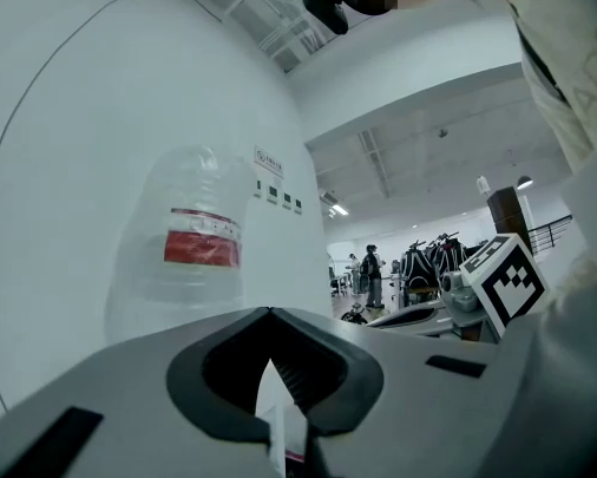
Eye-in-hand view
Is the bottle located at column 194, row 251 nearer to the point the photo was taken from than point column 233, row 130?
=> Yes
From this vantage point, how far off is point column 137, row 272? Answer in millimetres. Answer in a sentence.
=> The range from the camera to point column 137, row 272 is 267 mm.
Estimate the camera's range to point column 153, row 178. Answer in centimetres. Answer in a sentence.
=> Point column 153, row 178 has a depth from the camera of 29.3 cm.
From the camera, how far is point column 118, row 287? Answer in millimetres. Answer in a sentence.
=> The camera is separated from point column 118, row 287 by 271 mm.
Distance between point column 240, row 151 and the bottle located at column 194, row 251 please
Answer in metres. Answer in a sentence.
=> distance from point column 240, row 151 to the bottle located at column 194, row 251 is roughly 0.676 m
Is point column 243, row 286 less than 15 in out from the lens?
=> No
